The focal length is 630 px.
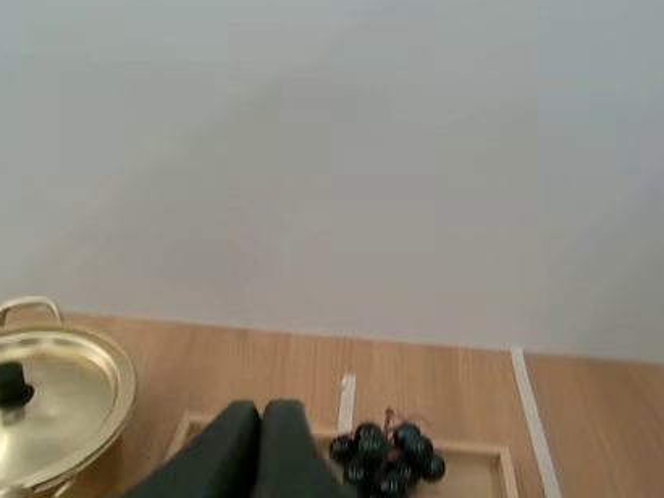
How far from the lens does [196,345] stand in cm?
61.3

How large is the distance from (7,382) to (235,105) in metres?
0.27

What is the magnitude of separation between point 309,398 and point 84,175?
0.29m

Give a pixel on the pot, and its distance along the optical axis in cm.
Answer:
(4, 421), 41.8 cm

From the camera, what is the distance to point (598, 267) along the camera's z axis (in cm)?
57.1

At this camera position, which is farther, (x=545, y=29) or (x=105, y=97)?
(x=105, y=97)

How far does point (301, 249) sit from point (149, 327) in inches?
7.13

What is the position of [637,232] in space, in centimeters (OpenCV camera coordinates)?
(27.0, -1.5, 55.0)

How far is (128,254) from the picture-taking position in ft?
2.00

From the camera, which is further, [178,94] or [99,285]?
[99,285]

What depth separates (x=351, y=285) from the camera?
605 mm

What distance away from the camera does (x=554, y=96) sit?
1.628ft

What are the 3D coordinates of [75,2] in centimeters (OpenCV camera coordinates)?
(-20.0, -19.2, 48.9)

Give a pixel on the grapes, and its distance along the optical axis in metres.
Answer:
(386,466), 0.429 metres

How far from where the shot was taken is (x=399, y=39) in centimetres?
48.4

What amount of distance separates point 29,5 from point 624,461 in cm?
59.9

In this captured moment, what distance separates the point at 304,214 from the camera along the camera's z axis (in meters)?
0.57

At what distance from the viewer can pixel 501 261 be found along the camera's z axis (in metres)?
0.58
